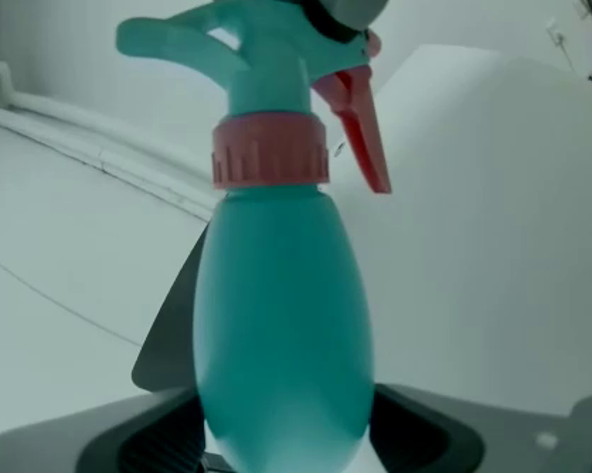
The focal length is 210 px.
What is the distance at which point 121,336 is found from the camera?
1.327 ft

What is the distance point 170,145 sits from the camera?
0.828 metres

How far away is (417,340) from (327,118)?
0.851 metres

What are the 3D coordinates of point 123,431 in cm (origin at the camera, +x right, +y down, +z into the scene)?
(-3.9, 4.2, 2.7)

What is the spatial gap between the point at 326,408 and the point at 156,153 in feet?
3.498

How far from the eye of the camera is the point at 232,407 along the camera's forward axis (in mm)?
49

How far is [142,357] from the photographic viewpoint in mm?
239

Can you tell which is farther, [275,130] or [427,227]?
[427,227]

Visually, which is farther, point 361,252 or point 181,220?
point 181,220

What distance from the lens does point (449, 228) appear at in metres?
0.212

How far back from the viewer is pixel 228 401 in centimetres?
5.0

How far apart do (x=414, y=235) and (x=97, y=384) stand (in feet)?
2.315

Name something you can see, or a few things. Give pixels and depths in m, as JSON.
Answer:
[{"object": "rounded teal plastic spray bottle", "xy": [283, 329], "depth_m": 0.051}]

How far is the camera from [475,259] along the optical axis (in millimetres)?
168

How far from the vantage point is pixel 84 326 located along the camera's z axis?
1.193 ft

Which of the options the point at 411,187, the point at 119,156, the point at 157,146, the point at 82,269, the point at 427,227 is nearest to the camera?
the point at 427,227

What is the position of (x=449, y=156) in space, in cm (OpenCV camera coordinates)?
(20.4, -11.4, 25.6)

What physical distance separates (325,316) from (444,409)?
0.139ft
